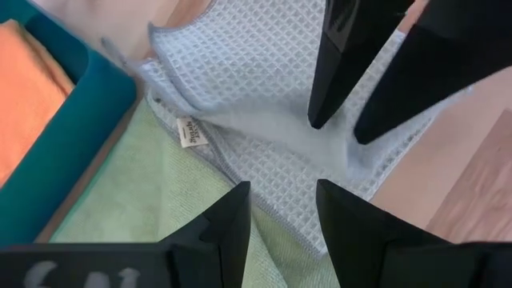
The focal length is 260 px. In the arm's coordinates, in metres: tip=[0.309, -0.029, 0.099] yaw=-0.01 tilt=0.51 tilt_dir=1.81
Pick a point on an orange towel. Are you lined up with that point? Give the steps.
Orange towel: at (36, 85)
Spot straight below the gripper: (289, 188)
Gap right in the image ≈ -0.232 m
Gap up in the image ≈ 0.097 m
Image right, in the arm's axes = (cos(yaw), sin(yaw)) = (cos(-0.01), sin(-0.01)) = (1.000, -0.010)
Image up, in the arm's axes = (-sin(yaw), cos(yaw)) = (0.010, 1.000)
Move = gap right * image right + gap up * image up = -0.232 * (1.000, -0.010) + 0.097 * (0.010, 1.000) = (-0.231, 0.099) m
Target = tip + move = (0.309, -0.029) + (-0.231, 0.099) = (0.078, 0.070) m
Distance to move = sqrt((-0.231)^2 + 0.099^2) = 0.251 m
Lined up (within 0.02 m)? 0.251 >= 0.02, so no
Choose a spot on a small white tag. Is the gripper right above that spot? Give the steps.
Small white tag: at (193, 138)
Spot straight below the gripper: (289, 188)
Gap right in the image ≈ -0.077 m
Gap up in the image ≈ 0.041 m
Image right, in the arm's axes = (cos(yaw), sin(yaw)) = (cos(-0.01), sin(-0.01)) = (1.000, -0.010)
Image up, in the arm's axes = (-sin(yaw), cos(yaw)) = (0.010, 1.000)
Move = gap right * image right + gap up * image up = -0.077 * (1.000, -0.010) + 0.041 * (0.010, 1.000) = (-0.077, 0.042) m
Target = tip + move = (0.309, -0.029) + (-0.077, 0.042) = (0.232, 0.013) m
Distance to move = sqrt((-0.077)^2 + 0.042^2) = 0.088 m
Lined up (within 0.02 m)? 0.088 >= 0.02, so no
